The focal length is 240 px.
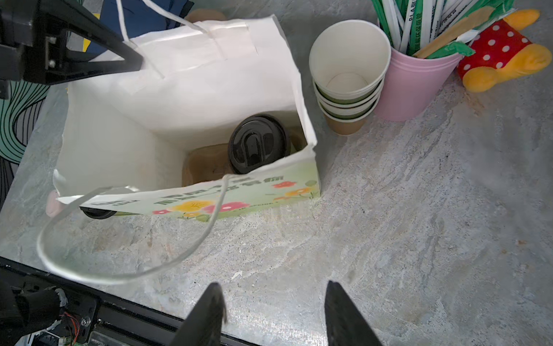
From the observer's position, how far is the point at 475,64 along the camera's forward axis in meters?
0.355

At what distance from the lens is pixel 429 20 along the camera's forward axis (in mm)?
290

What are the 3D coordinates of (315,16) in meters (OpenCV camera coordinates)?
(0.081, -0.304, 0.490)

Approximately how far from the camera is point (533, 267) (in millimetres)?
336

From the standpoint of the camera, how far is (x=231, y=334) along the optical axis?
40.7cm

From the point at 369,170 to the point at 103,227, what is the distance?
1.734 ft

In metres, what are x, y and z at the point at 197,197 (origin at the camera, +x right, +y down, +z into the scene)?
(-0.075, 0.021, 0.232)

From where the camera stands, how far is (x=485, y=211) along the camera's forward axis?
36.0 cm

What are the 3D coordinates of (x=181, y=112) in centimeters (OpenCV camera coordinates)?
(-12.6, -7.6, 31.9)

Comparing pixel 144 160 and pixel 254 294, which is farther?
pixel 254 294

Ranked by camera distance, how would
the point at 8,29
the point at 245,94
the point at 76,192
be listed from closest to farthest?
the point at 8,29
the point at 76,192
the point at 245,94

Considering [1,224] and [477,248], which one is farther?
[1,224]

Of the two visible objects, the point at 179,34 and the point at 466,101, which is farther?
the point at 466,101

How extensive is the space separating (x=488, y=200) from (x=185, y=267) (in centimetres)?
49.0

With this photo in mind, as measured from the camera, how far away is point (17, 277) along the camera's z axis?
52.5 centimetres

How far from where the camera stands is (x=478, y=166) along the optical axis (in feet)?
1.222

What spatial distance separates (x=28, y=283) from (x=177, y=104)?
52.1 centimetres

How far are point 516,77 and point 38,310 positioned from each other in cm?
84.0

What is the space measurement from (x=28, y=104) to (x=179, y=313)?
87.6cm

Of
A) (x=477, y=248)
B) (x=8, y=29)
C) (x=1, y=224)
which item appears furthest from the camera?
(x=1, y=224)

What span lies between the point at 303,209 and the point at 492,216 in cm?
26.6

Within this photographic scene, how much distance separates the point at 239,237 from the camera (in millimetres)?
435

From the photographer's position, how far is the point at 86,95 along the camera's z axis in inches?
9.90
